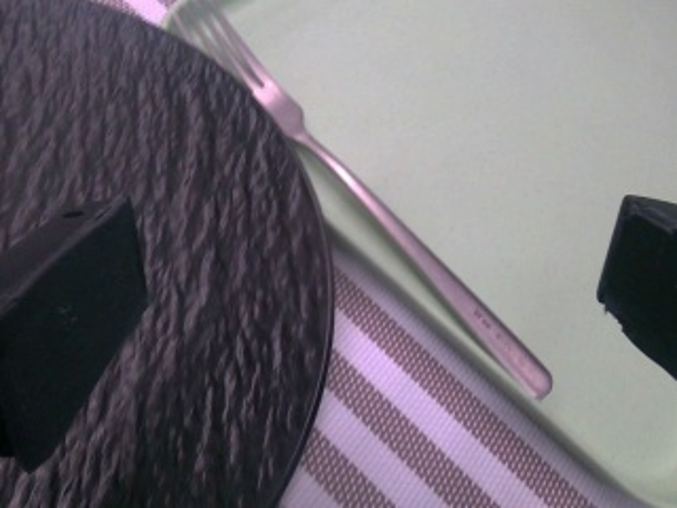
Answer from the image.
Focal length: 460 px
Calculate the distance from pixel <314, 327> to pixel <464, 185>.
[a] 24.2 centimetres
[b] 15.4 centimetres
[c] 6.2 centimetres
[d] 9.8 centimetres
[d] 9.8 centimetres
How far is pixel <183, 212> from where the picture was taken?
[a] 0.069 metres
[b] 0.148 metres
[b] 0.148 metres
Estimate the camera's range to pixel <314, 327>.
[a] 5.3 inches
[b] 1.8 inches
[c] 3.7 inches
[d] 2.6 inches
[a] 5.3 inches
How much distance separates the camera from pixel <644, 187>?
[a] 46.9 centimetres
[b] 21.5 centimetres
[b] 21.5 centimetres
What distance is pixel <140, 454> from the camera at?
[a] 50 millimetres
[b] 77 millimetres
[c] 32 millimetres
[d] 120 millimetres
[d] 120 millimetres
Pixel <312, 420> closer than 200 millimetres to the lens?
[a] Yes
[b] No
[a] Yes
